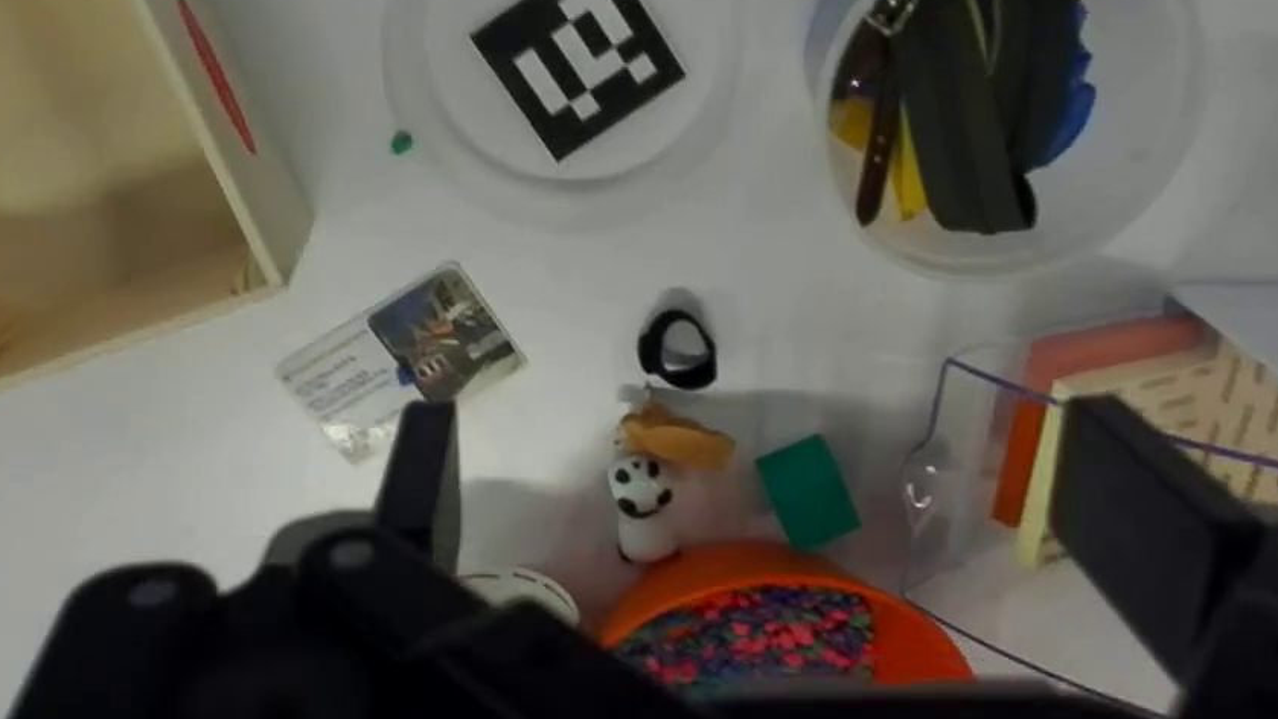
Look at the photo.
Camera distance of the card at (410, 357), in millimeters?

The depth is 438 millimeters.

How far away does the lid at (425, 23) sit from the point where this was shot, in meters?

About 0.383 meters.

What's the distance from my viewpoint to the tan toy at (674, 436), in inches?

17.3 inches, roughly.

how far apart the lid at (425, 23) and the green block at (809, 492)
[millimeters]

They're about 230 millimeters apart.

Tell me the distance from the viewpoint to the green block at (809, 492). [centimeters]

Roughly 43.7 centimeters from the viewpoint.

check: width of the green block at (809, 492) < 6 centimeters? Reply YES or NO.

YES

